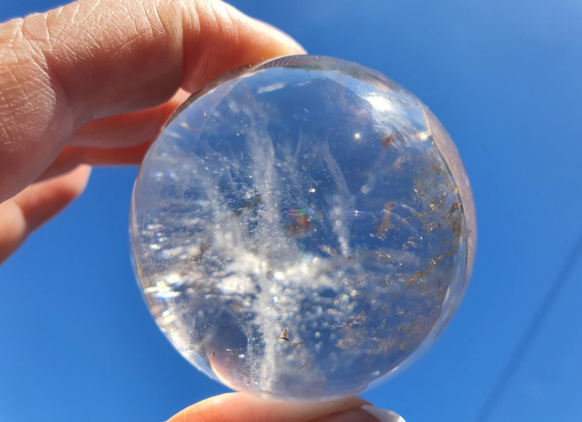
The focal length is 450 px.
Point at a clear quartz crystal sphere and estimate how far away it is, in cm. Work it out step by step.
Pixel: (303, 228)
Endpoints: (163, 330), (440, 125)
Size in pixels = √((440 − 163)² + (330 − 125)²) = 345 px
Real size ≈ 5.5 cm
Distance = focal length × real size / size in pixels = 450 × 5.5 / 345 = 7.2 cm
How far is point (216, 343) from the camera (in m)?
0.076
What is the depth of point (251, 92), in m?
0.075
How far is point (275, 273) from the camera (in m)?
0.070
